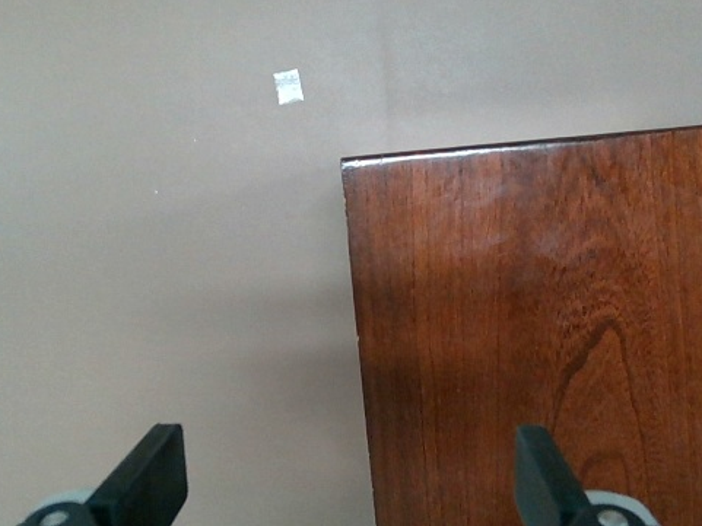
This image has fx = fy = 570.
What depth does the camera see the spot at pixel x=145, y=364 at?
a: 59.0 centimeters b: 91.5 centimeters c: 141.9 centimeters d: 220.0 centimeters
a
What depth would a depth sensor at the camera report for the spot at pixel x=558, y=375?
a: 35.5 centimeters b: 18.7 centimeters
a
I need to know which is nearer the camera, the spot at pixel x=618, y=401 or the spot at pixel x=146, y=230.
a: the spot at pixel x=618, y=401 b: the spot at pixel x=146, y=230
a
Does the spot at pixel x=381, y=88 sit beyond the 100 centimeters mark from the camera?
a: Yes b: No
b
